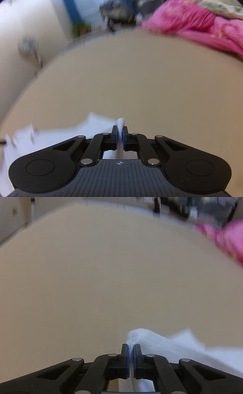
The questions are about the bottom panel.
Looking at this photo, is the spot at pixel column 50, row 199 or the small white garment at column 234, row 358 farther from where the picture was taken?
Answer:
the spot at pixel column 50, row 199
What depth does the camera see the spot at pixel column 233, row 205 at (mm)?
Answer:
1553 mm
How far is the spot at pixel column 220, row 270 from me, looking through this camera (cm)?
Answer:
65.8 cm
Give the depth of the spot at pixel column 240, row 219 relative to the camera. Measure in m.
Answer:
1.599 m
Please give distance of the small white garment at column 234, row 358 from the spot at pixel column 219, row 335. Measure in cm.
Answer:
7.7 cm
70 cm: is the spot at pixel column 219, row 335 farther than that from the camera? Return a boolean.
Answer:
false
